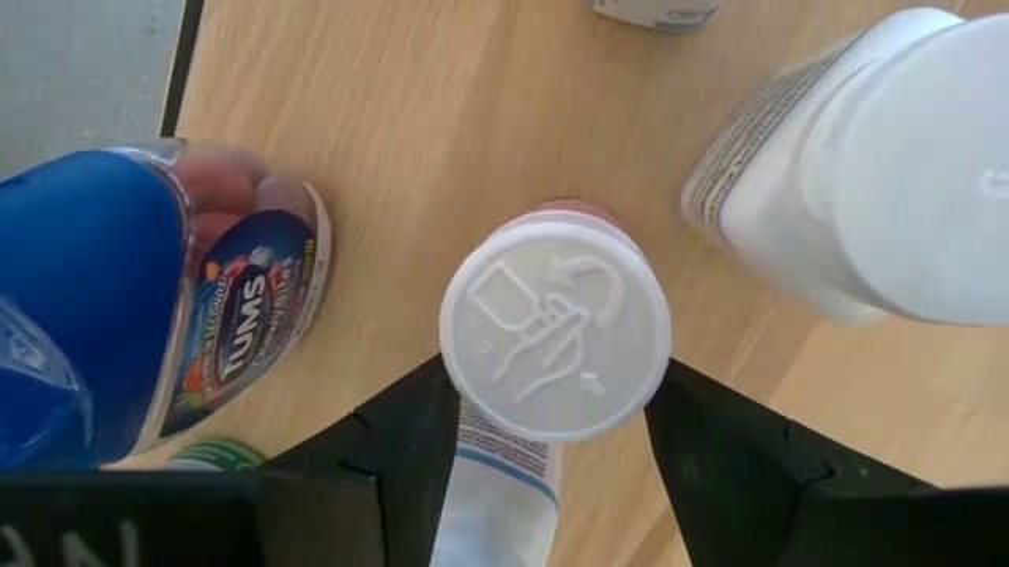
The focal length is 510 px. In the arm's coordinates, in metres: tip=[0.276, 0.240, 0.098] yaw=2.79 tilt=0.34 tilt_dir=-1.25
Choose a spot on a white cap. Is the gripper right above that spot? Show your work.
White cap: at (475, 378)
Spot straight below the gripper: (556, 376)
Offset right in the picture ≈ -0.009 m
Offset up in the picture ≈ 0.007 m
Picture right, in the arm's axes = (cos(yaw), sin(yaw)) = (cos(2.79), sin(2.79)) = (-0.939, 0.344)
Picture up, in the arm's axes = (-sin(yaw), cos(yaw)) = (-0.344, -0.939)
Move = offset right * picture right + offset up * picture up = -0.009 * (-0.939, 0.344) + 0.007 * (-0.344, -0.939) = (0.006, -0.010) m
Goal = tip + move = (0.276, 0.240) + (0.006, -0.010) = (0.282, 0.230) m
Length of the move = sqrt(0.006^2 + (-0.010)^2) = 0.012 m
Lined up (within 0.02 m)? 0.012 < 0.02, so yes
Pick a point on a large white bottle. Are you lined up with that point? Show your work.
Large white bottle: at (897, 158)
Spot straight below the gripper: (556, 376)
Offset right in the picture ≈ 0.048 m
Offset up in the picture ≈ 0.039 m
Picture right, in the arm's axes = (cos(yaw), sin(yaw)) = (cos(2.79), sin(2.79)) = (-0.939, 0.344)
Picture up, in the arm's axes = (-sin(yaw), cos(yaw)) = (-0.344, -0.939)
Move = offset right * picture right + offset up * picture up = 0.048 * (-0.939, 0.344) + 0.039 * (-0.344, -0.939) = (-0.058, -0.020) m
Goal = tip + move = (0.276, 0.240) + (-0.058, -0.020) = (0.218, 0.220) m
Length of the move = sqrt((-0.058)^2 + (-0.020)^2) = 0.061 m
Lined up (within 0.02 m)? 0.061 >= 0.02, so no
